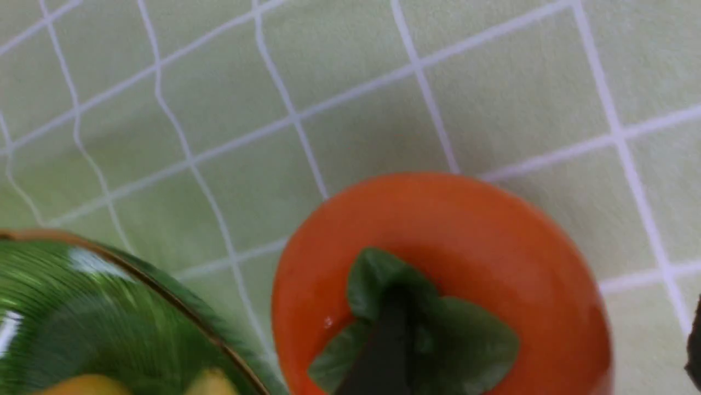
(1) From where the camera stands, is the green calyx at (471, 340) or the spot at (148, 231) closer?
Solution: the green calyx at (471, 340)
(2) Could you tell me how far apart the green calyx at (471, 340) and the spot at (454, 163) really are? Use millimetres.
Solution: 74 mm
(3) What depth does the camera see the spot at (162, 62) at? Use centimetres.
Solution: 20.6 cm
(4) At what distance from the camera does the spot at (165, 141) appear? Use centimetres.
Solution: 21.1 cm
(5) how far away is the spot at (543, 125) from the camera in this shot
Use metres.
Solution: 0.158 m
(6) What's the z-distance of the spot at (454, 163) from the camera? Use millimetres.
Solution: 169 mm
